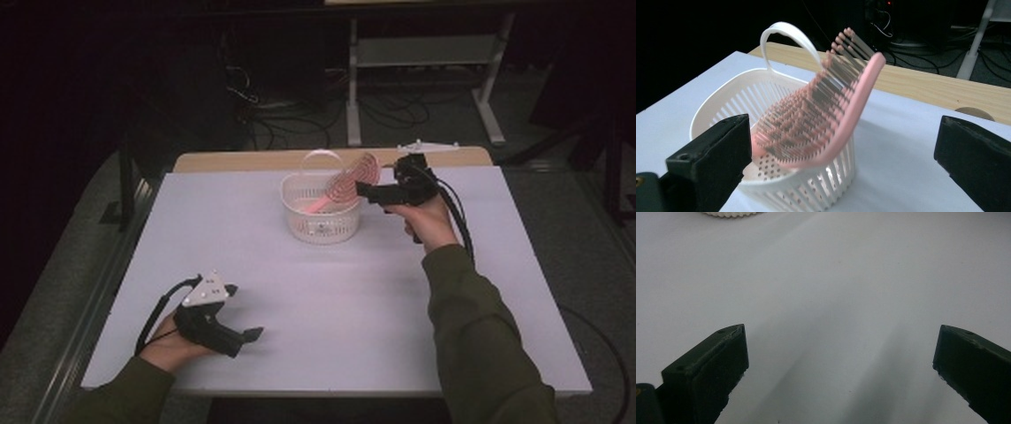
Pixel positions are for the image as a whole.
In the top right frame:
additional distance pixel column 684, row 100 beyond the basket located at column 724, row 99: 18.3 cm
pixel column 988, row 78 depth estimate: 118.1 cm
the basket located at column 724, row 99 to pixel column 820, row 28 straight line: 118.7 cm
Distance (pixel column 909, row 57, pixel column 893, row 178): 144.3 cm
